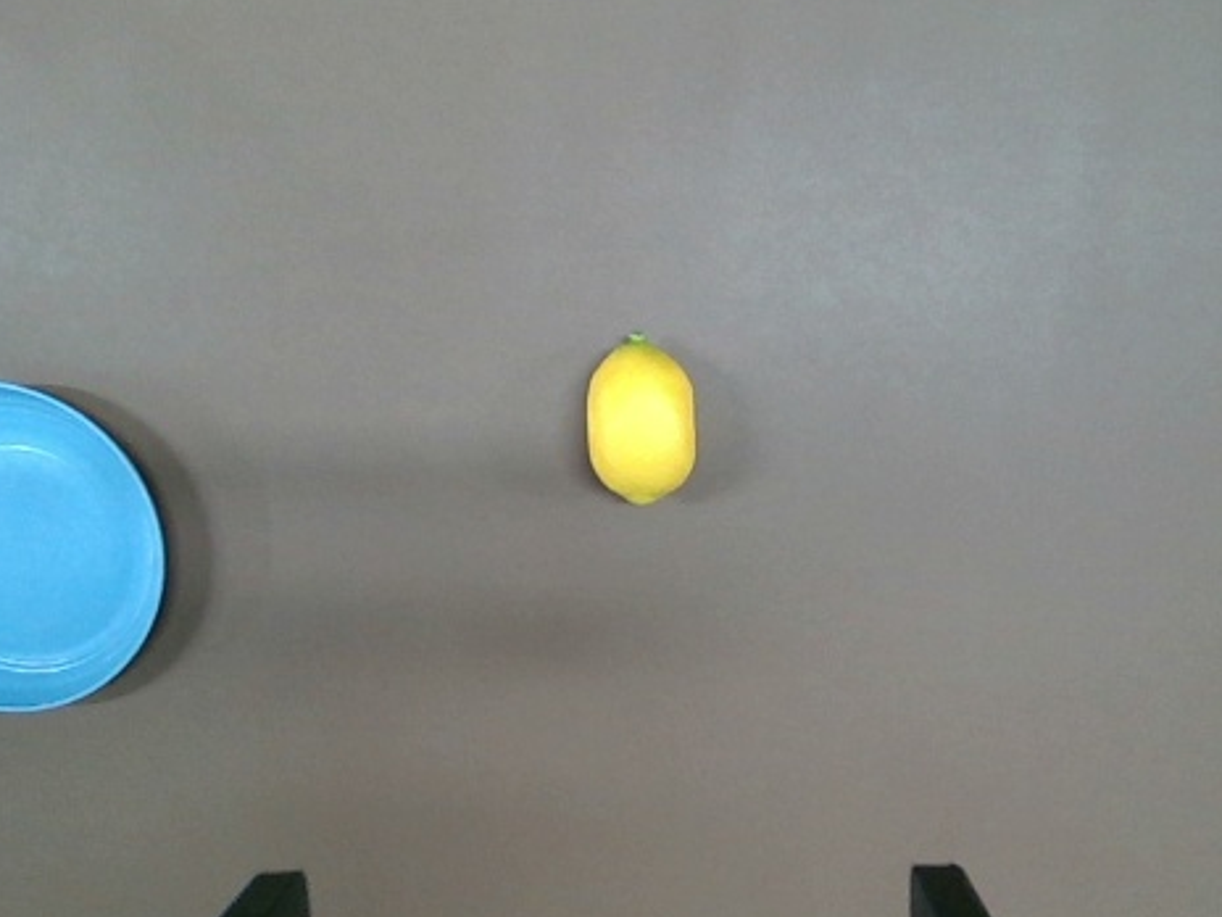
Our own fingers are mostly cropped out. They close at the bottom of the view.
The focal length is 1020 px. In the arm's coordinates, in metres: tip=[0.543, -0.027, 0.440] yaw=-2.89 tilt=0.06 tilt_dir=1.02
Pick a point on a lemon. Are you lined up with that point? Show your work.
Lemon: at (641, 415)
Going straight down, the gripper lands at: (688, 490)
Error right in the picture ≈ -0.024 m
Error up in the picture ≈ 0.048 m
Picture right, in the arm's axes = (cos(yaw), sin(yaw)) = (cos(-2.89), sin(-2.89)) = (-0.969, -0.249)
Picture up, in the arm's axes = (-sin(yaw), cos(yaw)) = (0.249, -0.969)
Move = error right × picture right + error up × picture up = -0.024 × (-0.969, -0.249) + 0.048 × (0.249, -0.969) = (0.035, -0.041) m
New position = tip + move = (0.543, -0.027) + (0.035, -0.041) = (0.578, -0.068) m
Length of the move = √(0.035² + (-0.041)²) = 0.054 m
Lined up (within 0.02 m)? 0.054 ≥ 0.02, so no
